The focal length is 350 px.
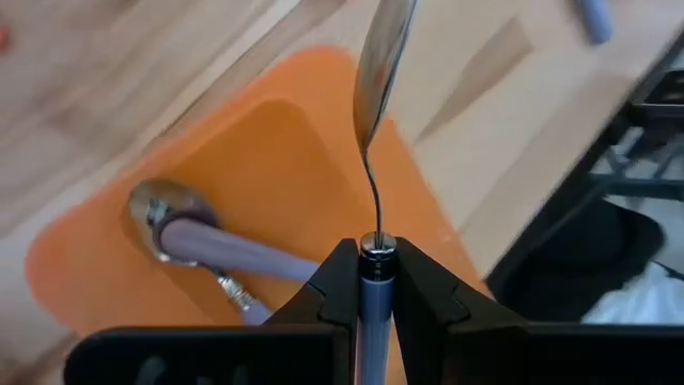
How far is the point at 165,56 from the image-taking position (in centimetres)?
15.8

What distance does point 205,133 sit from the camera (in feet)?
0.558

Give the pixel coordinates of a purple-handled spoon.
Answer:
(376, 96)

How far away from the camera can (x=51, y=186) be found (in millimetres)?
150

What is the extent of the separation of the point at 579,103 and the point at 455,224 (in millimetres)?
144

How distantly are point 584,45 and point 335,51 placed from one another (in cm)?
20.4

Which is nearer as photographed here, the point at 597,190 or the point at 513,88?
the point at 513,88

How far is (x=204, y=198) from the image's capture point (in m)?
0.175

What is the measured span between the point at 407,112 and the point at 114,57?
152mm

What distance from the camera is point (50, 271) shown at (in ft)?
0.509

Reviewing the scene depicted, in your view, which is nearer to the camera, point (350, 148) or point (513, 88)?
point (350, 148)

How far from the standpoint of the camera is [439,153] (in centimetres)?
22.6

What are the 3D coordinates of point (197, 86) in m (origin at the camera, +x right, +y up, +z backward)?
(-0.070, 0.052, -0.165)

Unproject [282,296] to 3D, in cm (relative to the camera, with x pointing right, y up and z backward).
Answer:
(-3.5, -5.8, -19.7)

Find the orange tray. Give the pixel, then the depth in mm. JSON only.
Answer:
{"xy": [257, 160], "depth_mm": 182}

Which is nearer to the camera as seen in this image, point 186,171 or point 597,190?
point 186,171

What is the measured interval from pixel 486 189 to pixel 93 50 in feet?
0.785

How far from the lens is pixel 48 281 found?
156 millimetres

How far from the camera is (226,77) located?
0.169 meters
